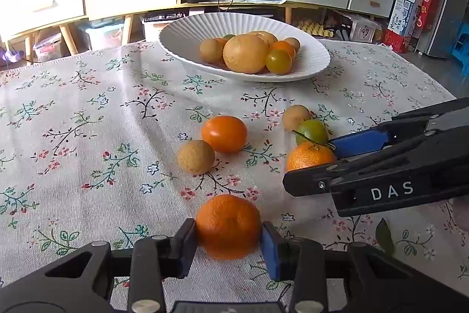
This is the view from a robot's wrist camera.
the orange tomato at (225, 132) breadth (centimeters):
3.5
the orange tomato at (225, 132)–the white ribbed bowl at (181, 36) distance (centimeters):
18.8
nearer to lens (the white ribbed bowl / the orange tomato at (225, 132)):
orange tomato
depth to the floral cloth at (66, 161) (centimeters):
19.2
